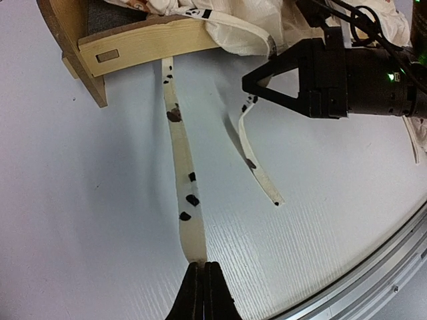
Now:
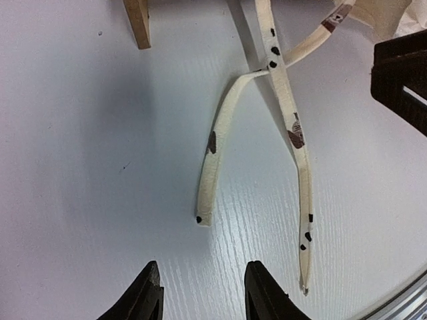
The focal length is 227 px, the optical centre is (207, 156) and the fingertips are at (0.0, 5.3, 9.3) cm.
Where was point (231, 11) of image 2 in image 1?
[157, 69]
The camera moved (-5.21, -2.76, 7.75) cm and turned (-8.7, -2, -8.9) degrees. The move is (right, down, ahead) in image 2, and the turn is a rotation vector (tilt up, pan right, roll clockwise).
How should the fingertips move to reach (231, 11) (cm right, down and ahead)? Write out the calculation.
Match in image 1: (157, 69)
Lens distortion: too large to triangulate
Depth ≈ 17.5 cm
Right of the camera ≈ 2.2 cm
Down from the camera ≈ -13.1 cm
Offset = (right, down, depth) − fingertips = (2.2, -13.1, 17.5) − (0.0, 5.3, 9.3) = (2.2, -18.4, 8.2) cm
Between the fingers? no
